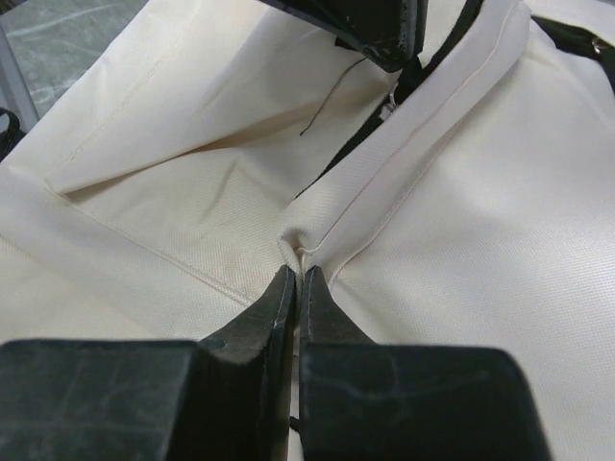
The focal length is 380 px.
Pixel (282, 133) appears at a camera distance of 208 millimeters.
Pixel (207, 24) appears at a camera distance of 242 millimeters.
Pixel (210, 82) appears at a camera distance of 217 millimeters.
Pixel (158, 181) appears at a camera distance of 201 millimeters.
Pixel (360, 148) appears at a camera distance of 142 millimeters.
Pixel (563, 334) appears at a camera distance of 158 millimeters.
